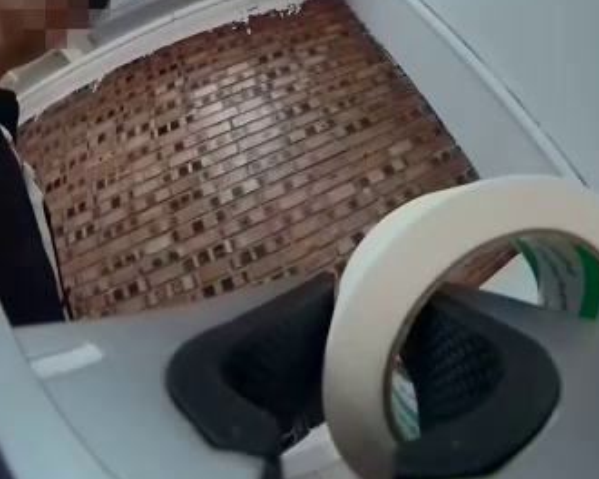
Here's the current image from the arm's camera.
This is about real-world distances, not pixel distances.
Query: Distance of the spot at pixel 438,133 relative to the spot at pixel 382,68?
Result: 43.5 centimeters
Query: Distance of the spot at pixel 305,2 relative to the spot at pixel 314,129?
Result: 89.5 centimeters
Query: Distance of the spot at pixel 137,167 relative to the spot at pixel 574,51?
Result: 158.3 centimeters
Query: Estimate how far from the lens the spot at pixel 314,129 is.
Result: 107.1 centimeters
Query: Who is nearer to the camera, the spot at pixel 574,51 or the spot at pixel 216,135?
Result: the spot at pixel 574,51
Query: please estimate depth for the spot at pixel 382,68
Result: 107.2 centimeters
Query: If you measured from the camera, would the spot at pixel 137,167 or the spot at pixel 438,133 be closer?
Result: the spot at pixel 438,133
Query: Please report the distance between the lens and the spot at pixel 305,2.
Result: 119.2 centimeters
